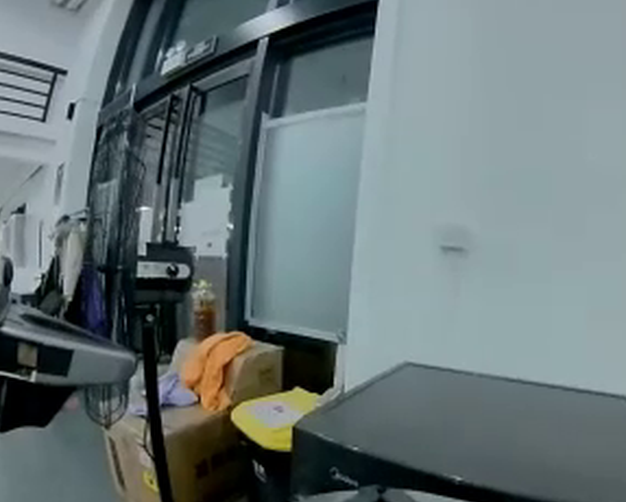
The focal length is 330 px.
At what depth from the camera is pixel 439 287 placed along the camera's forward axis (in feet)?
3.44

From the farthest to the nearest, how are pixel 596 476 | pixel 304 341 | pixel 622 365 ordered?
1. pixel 304 341
2. pixel 622 365
3. pixel 596 476

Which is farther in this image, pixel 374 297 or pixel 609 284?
pixel 374 297

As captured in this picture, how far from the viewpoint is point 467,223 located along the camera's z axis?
1.02 meters

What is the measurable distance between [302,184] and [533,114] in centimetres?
123.0

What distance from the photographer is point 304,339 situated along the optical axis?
1.88 m

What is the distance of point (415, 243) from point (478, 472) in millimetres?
886

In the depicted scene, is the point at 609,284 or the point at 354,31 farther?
the point at 354,31

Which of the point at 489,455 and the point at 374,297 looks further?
the point at 374,297

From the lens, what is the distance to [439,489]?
290 mm

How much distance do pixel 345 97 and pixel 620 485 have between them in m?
2.00

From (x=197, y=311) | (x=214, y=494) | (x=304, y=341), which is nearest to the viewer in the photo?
(x=214, y=494)

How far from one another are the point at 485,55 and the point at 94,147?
13.468 ft

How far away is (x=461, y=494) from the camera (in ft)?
0.90

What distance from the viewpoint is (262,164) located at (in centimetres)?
208.6

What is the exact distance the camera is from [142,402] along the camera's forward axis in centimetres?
130.4

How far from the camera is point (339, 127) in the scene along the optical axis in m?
1.79

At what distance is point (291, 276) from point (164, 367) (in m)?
0.85

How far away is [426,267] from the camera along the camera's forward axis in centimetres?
108.3

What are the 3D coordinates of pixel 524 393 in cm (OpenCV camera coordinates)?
(45.9, 30.0, 57.3)

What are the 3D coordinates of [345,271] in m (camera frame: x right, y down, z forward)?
(0.163, 0.101, 1.664)

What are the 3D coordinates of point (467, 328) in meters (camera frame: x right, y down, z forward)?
(0.504, 0.242, 0.973)

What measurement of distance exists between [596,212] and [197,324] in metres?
1.76
